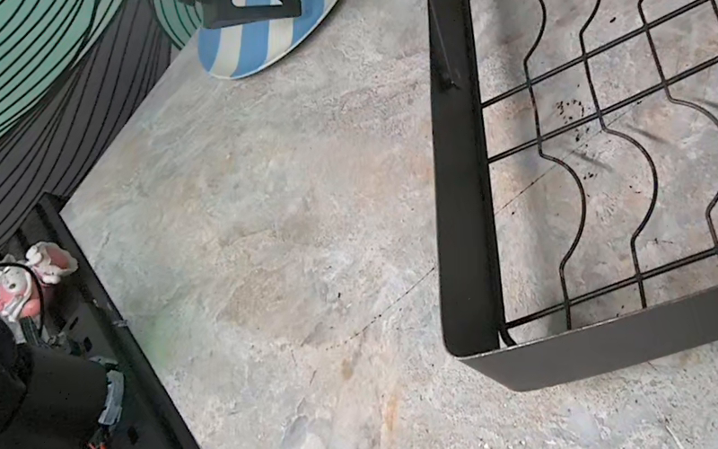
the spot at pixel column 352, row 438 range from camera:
0.345 metres
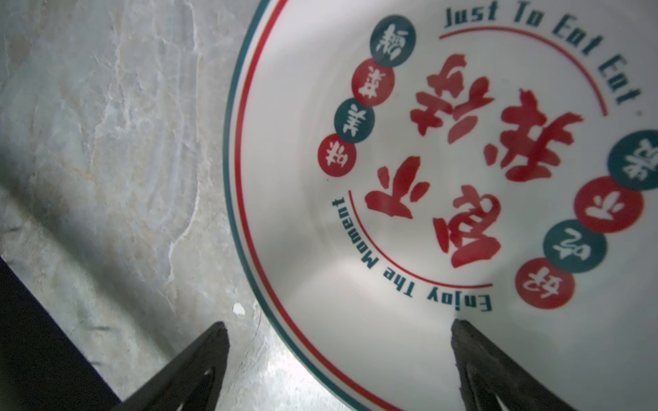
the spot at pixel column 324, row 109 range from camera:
0.104 metres
